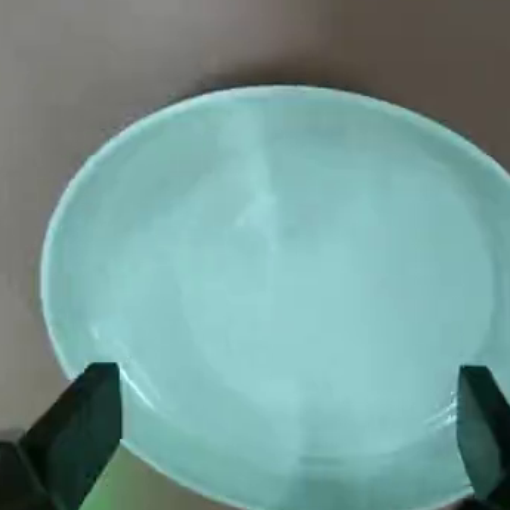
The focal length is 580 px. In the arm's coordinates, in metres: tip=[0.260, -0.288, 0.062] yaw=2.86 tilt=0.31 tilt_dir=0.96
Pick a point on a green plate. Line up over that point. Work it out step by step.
Green plate: at (309, 297)
Going straight down, the gripper lands at: (321, 250)
Offset right in the picture ≈ -0.005 m
Offset up in the picture ≈ -0.021 m
Picture right, in the arm's axes = (cos(yaw), sin(yaw)) = (cos(2.86), sin(2.86)) = (-0.961, 0.278)
Picture up, in the arm's axes = (-sin(yaw), cos(yaw)) = (-0.278, -0.961)
Move = offset right * picture right + offset up * picture up = -0.005 * (-0.961, 0.278) + (-0.021) * (-0.278, -0.961) = (0.011, 0.019) m
New position = tip + move = (0.260, -0.288) + (0.011, 0.019) = (0.271, -0.269) m
Distance to move = sqrt(0.011^2 + 0.019^2) = 0.022 m
Lined up before the move (within 0.02 m)? 0.022 >= 0.02, so no
